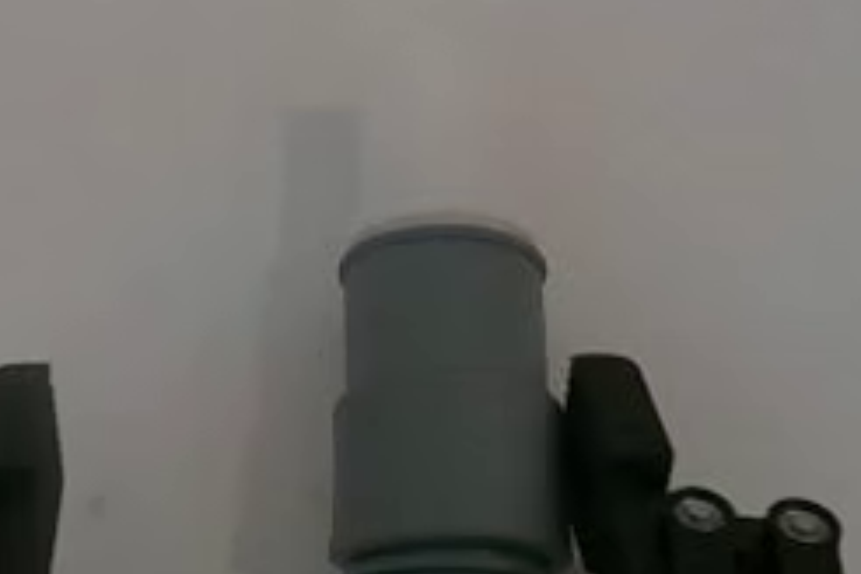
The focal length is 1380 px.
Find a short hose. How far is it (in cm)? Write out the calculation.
Pixel: (449, 495)
Opposite edges: (334, 467), (558, 467)
Size in pixels = 558 - 334 = 224 px
Real size: about 2.5 cm
Distance from the camera = focal length * real size / size in pixels = 1380 * 2.5 / 224 = 15.4 cm
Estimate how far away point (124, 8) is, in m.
0.206
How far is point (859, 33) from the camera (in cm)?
19.7
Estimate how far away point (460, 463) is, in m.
0.155
